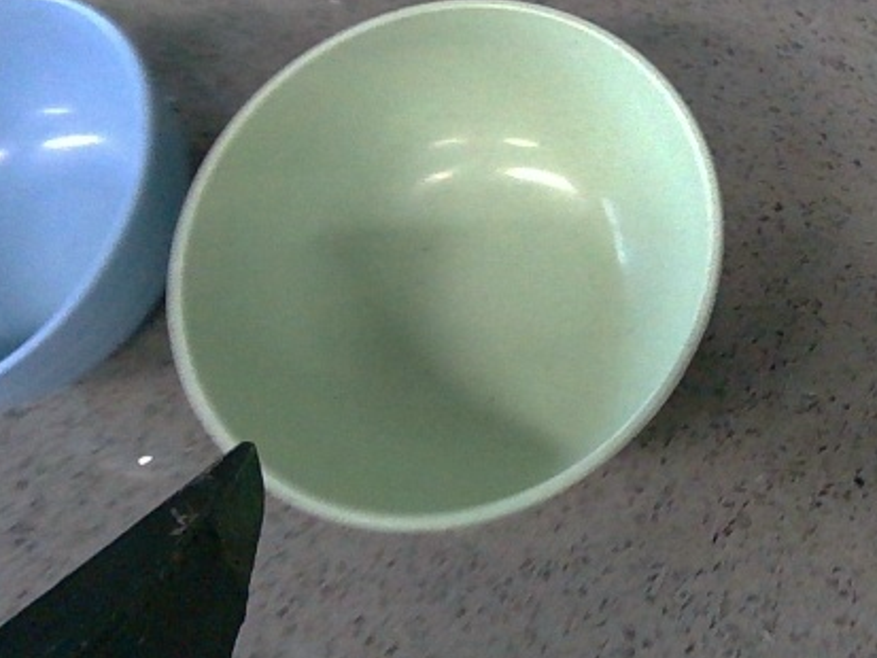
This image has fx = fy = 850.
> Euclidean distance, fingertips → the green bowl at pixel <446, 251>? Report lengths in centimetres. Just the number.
16.4
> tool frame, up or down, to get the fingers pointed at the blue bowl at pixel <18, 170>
down
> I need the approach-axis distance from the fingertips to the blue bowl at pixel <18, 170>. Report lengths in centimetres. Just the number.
20.0
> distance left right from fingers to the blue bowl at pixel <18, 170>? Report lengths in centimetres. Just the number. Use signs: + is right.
-18.7
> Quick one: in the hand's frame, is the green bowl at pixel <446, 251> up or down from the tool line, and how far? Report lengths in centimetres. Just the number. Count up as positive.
-5.3
